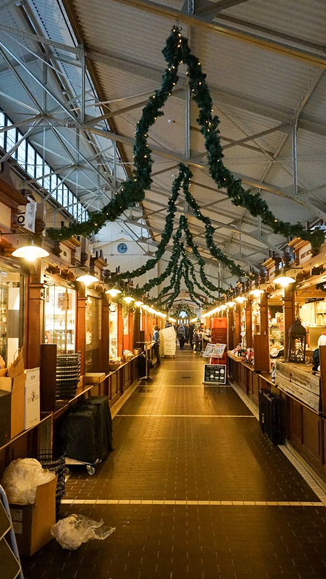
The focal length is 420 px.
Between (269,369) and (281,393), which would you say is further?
(269,369)

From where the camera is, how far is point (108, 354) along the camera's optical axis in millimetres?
9286

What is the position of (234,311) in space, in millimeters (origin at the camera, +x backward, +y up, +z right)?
(-15319, -806, 2591)

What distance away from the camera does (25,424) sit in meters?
3.95

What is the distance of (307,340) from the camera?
10804 millimetres

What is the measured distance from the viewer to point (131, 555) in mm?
3492

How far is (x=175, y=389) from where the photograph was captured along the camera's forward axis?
12215 mm

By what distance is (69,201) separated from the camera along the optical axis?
724 inches

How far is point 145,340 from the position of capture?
1717 cm

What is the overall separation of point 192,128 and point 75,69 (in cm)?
249

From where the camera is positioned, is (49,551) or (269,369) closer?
(49,551)

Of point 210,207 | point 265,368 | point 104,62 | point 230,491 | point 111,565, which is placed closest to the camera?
point 111,565

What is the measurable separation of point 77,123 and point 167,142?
9.47 ft

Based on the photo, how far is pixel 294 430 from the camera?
6232 mm

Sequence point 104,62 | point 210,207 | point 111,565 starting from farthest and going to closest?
1. point 210,207
2. point 104,62
3. point 111,565

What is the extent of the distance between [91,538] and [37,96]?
34.8ft

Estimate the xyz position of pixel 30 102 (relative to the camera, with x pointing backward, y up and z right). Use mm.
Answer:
(-11375, 5042, -3552)

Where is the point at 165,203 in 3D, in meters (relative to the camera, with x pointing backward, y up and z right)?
(-15.69, 3.22, 0.10)

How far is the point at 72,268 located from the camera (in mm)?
6962

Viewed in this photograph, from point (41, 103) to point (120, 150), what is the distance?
2398 millimetres

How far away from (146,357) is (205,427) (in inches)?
250

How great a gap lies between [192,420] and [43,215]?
207 inches

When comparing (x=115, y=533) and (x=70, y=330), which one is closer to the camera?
(x=115, y=533)
